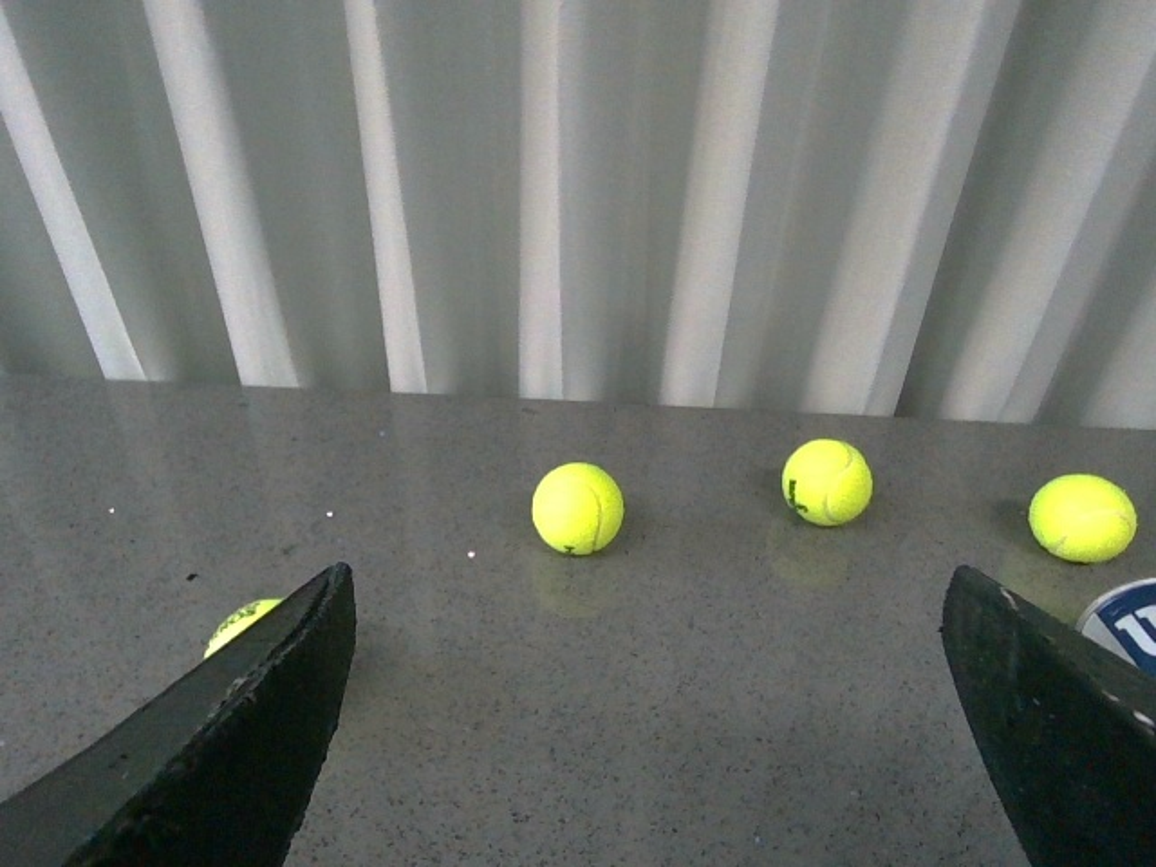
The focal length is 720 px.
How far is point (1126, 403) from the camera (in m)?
0.74
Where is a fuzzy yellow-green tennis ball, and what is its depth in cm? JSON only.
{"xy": [1081, 515], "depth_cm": 53.2}
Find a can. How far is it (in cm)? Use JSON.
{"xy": [1133, 604], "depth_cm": 37.4}
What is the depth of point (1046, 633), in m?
0.08
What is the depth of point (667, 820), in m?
0.36
